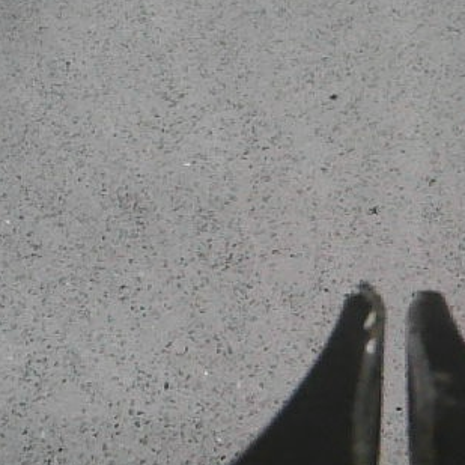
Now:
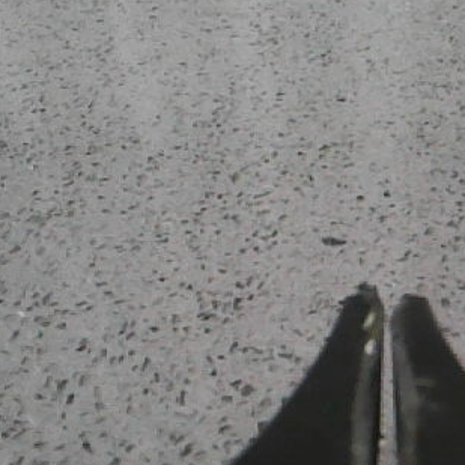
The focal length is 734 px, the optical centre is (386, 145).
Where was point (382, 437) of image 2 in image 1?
on the gripper
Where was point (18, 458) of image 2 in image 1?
out of view
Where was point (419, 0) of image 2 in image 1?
out of view
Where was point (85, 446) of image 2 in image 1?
out of view
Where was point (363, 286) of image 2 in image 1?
on the gripper
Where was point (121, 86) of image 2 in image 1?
hidden
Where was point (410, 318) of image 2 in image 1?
on the gripper
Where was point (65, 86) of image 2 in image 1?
hidden
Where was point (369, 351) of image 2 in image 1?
on the gripper
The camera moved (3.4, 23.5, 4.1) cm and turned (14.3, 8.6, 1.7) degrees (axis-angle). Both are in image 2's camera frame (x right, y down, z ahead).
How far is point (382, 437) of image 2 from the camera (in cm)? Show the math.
Match in image 1: it moves with the camera, so can't triangulate
Depth: about 9.0 cm
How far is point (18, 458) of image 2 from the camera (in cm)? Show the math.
Match in image 1: out of view, so can't triangulate
Depth: about 14.2 cm
